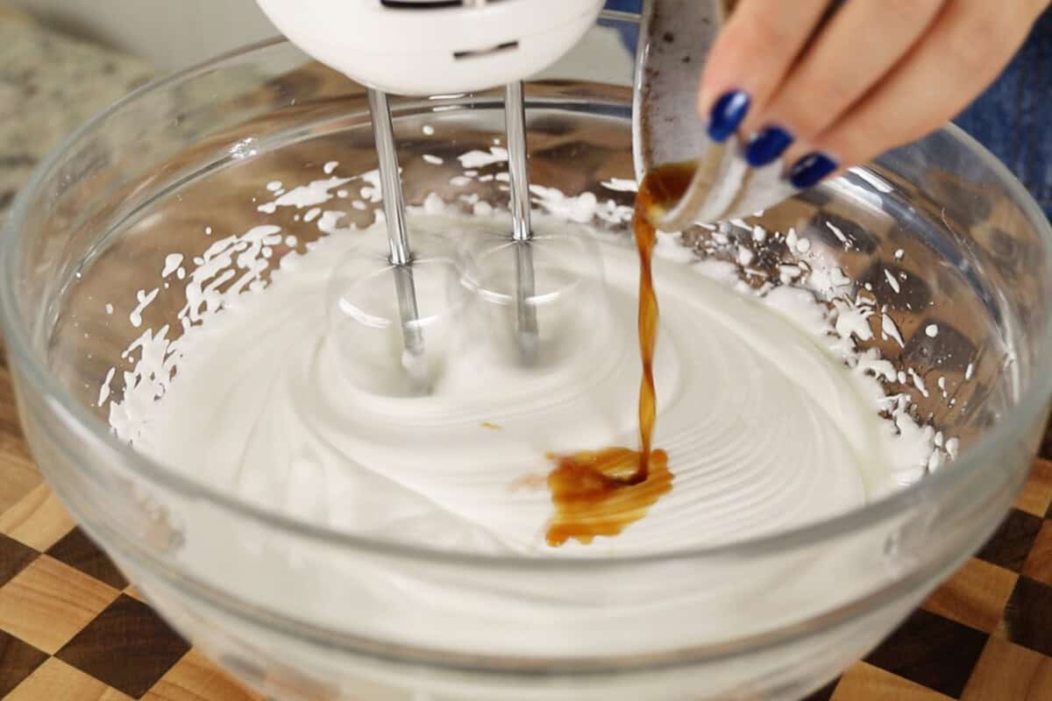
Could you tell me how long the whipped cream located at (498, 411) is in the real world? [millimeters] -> 233
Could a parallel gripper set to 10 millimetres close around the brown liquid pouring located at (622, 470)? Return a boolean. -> false
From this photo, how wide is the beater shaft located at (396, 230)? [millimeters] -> 5
